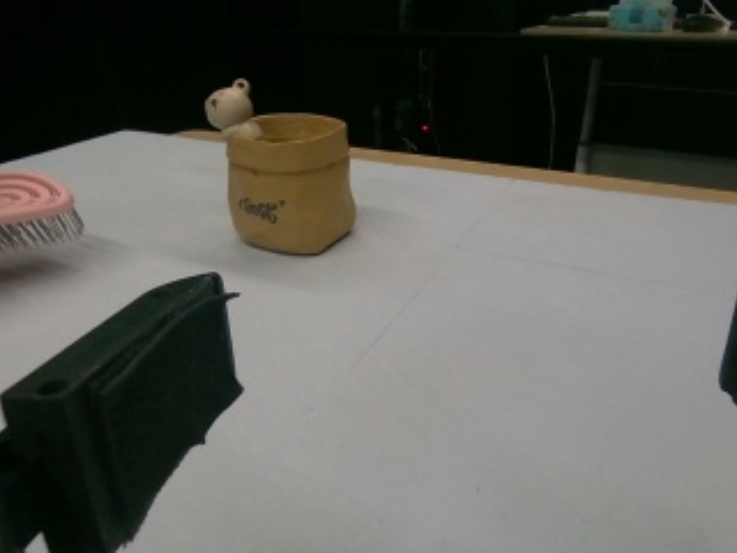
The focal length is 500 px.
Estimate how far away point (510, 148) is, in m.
1.774
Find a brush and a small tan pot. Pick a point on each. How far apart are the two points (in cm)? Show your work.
Brush: pixel (10, 208), depth: about 28.2 cm
Small tan pot: pixel (291, 199), depth: about 30.9 cm
Difference in the image plane: about 15.3 cm
Depth difference = 30.9 - 28.2 = 2.7 cm
Distance = sqrt(difference in the image plane^2 + depth difference^2) = sqrt(15.3^2 + 2.7^2) = 15.5 cm
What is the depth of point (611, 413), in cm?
20.9
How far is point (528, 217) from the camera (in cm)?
38.6
